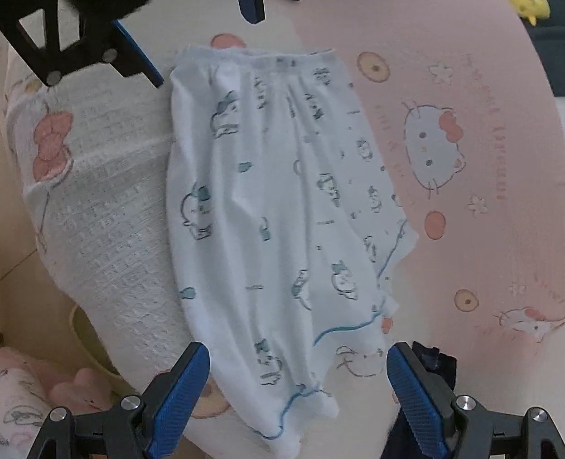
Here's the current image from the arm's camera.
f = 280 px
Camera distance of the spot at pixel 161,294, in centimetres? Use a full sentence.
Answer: The distance from the camera to the spot at pixel 161,294 is 16.3 cm.
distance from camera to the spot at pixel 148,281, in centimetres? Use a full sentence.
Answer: The distance between the lens and the spot at pixel 148,281 is 16.0 cm.
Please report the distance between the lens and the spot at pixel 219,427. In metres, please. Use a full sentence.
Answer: The distance from the camera to the spot at pixel 219,427 is 0.175 m.
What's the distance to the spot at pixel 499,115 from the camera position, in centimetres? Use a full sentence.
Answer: The camera sees the spot at pixel 499,115 at a depth of 40.9 cm.
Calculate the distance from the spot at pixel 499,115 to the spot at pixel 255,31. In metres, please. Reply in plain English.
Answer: Straight-line distance, the spot at pixel 499,115 to the spot at pixel 255,31: 0.494 m.
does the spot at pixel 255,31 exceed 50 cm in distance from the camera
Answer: no
